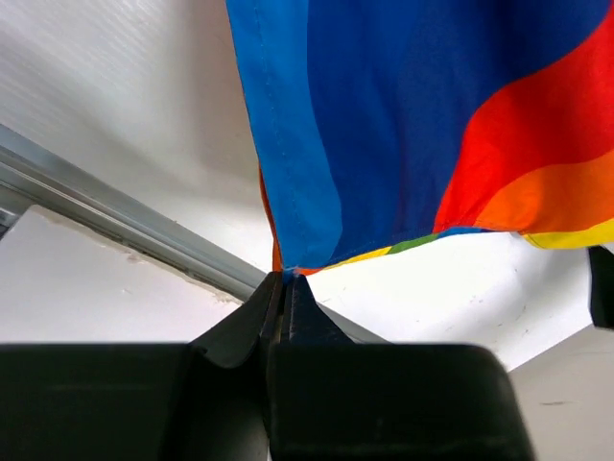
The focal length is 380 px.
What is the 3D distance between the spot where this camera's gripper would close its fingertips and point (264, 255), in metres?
0.124

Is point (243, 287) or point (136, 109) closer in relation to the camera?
point (136, 109)

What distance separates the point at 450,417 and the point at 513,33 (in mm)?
219

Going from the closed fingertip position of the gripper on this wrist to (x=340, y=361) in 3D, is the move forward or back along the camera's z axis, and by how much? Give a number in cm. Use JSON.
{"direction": "back", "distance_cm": 11.7}

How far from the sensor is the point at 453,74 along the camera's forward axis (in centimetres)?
20.1

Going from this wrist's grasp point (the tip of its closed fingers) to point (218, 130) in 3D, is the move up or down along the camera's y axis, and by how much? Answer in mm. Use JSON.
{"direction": "up", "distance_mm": 71}

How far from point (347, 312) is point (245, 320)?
28.2cm

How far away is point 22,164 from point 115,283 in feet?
0.293

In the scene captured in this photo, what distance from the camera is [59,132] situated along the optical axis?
17.2cm

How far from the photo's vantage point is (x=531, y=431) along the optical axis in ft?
2.174

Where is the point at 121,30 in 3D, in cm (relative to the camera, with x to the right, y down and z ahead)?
(-7.3, -8.3, 15.2)

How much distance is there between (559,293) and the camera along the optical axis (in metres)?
0.496

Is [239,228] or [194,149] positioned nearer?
[194,149]

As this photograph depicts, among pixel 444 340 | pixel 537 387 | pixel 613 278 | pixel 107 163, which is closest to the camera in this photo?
pixel 107 163

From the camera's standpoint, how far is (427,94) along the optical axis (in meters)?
0.202

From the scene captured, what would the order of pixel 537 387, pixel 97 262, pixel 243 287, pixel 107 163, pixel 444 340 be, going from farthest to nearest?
pixel 537 387 → pixel 444 340 → pixel 243 287 → pixel 97 262 → pixel 107 163

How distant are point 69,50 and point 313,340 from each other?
0.509ft

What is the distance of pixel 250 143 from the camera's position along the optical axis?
0.206 meters

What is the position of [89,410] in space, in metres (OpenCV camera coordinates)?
(-0.017, 0.014, 0.030)

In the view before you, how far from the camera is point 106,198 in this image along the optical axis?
0.666 ft

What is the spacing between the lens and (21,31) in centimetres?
14.3

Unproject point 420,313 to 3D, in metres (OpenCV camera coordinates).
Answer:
(0.132, 0.087, 0.411)

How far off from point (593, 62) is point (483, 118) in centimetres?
5.4

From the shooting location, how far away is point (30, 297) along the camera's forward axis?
223 millimetres

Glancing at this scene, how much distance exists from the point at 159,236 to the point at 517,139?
22.8cm

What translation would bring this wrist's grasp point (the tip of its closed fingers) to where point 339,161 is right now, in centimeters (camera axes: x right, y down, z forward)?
(2.6, -5.5, 4.9)

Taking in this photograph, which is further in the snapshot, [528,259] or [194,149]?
[528,259]
